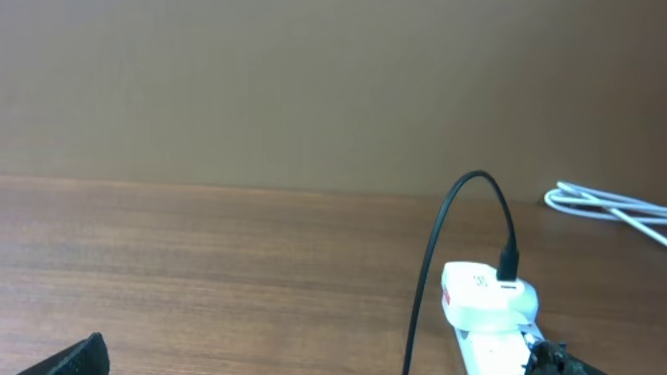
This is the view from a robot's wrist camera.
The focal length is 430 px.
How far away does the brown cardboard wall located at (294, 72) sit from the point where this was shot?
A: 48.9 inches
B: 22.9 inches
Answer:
B
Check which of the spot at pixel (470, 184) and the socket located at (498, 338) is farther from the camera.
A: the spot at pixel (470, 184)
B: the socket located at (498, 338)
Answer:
A
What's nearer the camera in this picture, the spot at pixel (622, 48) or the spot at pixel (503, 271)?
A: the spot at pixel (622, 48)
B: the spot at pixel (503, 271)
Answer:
B
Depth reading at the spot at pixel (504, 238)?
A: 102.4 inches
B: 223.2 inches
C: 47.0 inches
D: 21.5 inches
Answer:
D
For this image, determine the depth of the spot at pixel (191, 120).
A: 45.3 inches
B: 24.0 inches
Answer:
B
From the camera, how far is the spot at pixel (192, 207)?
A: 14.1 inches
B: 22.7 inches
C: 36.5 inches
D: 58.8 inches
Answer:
B
